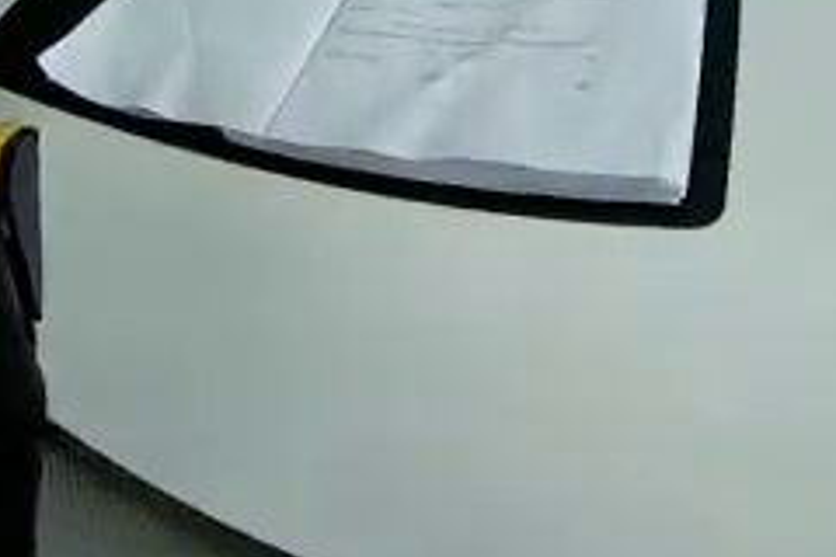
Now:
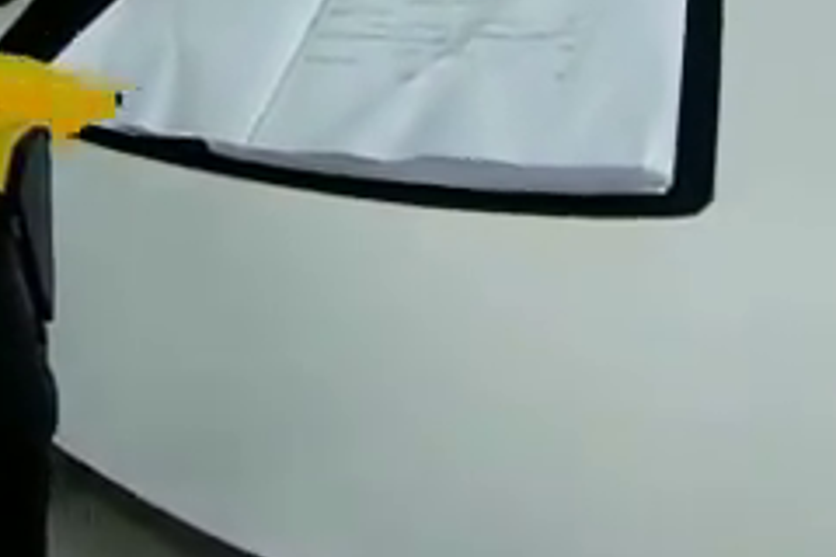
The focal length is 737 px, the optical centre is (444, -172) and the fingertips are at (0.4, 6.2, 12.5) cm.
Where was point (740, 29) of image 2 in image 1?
[755, 49]
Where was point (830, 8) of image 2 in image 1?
out of view
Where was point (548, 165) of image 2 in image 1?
[568, 171]
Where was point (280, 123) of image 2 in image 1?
[298, 116]
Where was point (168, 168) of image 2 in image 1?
[182, 155]
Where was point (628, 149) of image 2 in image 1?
[647, 159]
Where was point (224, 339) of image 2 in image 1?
[236, 329]
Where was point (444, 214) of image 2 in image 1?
[463, 213]
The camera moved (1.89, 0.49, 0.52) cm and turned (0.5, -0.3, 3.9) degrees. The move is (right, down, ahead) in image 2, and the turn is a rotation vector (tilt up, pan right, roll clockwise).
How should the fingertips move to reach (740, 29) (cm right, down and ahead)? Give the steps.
In image 1: (755, 49)
Lens distortion: too large to triangulate
Depth by eye ~ 28.4 cm
Right of the camera ~ 12.4 cm
Down from the camera ~ 8.5 cm
From the fingertips = (right, down, depth) - fingertips = (12.4, 8.5, 28.4) - (0.4, 6.2, 12.5) = (12.0, 2.3, 15.9) cm
Between the fingers? no
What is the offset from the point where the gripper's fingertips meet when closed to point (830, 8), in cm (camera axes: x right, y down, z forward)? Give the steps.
In image 1: out of view, so can't triangulate
Depth by eye ~ 27.2 cm
Right of the camera ~ 16.2 cm
Down from the camera ~ 7.6 cm
From the fingertips = (right, down, depth) - fingertips = (16.2, 7.6, 27.2) - (0.4, 6.2, 12.5) = (15.8, 1.4, 14.7) cm
Between the fingers? no
